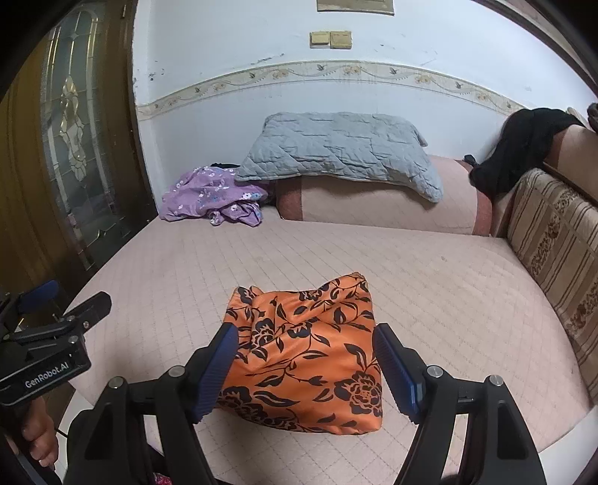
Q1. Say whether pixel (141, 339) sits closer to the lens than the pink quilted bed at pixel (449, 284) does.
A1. yes

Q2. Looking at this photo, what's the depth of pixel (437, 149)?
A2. about 79.8 centimetres

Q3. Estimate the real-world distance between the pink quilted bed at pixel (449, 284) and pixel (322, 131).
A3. about 60.1 centimetres

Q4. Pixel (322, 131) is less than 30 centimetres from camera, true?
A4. no

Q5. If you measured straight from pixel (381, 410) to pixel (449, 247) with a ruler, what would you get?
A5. about 57.5 centimetres

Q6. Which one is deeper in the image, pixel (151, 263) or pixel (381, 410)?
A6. pixel (151, 263)

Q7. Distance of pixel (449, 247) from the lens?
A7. about 61.1 centimetres

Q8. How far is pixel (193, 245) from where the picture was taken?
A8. about 63.6 centimetres

